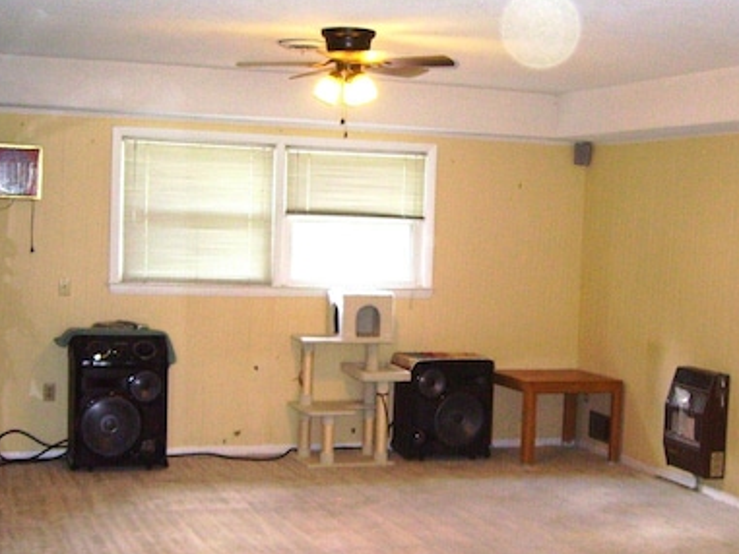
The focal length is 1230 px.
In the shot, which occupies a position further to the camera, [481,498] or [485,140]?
[485,140]

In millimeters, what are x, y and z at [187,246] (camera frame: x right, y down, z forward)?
(-1143, -187, 7854)

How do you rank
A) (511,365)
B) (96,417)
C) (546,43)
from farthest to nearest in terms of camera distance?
1. (511,365)
2. (96,417)
3. (546,43)

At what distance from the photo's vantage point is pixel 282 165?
7981mm

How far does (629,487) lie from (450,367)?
1.38 metres

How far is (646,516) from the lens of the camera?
6517 millimetres

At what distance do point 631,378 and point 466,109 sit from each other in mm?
2069

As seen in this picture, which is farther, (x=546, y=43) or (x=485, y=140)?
(x=485, y=140)

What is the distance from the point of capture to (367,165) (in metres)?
8.19

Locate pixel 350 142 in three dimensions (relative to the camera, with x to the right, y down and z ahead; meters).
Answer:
(-0.12, -0.88, 8.10)

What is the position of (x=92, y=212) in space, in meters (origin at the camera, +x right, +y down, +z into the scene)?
(-1.68, -0.39, 7.65)

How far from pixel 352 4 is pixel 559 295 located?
394cm

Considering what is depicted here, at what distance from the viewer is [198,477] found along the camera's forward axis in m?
7.25

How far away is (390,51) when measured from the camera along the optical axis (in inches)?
255

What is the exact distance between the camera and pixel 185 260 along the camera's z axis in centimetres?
786

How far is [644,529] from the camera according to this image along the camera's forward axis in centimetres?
622

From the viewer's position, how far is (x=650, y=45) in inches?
229

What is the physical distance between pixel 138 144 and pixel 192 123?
1.17 ft

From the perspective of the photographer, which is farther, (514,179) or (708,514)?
(514,179)

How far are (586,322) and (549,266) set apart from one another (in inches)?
18.6

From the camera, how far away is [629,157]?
8.01 m

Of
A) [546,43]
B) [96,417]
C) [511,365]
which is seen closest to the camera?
[546,43]

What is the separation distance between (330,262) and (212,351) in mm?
973
